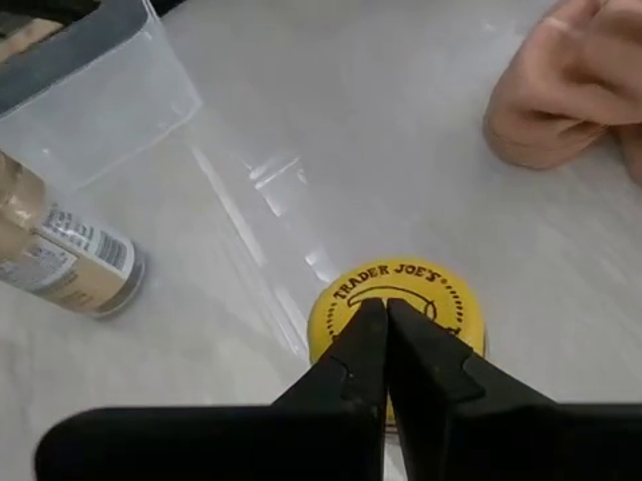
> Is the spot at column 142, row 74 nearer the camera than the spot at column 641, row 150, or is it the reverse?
The spot at column 641, row 150.
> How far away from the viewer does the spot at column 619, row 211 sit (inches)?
About 8.7 in.
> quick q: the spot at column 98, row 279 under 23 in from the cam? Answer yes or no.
Yes.
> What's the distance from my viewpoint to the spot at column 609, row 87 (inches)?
About 8.5 in.
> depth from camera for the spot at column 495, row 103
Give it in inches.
About 10.1 in.
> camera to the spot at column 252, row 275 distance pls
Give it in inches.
About 11.1 in.
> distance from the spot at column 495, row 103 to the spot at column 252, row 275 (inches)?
About 7.3 in.
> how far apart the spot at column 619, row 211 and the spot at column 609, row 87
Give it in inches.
About 2.6 in.
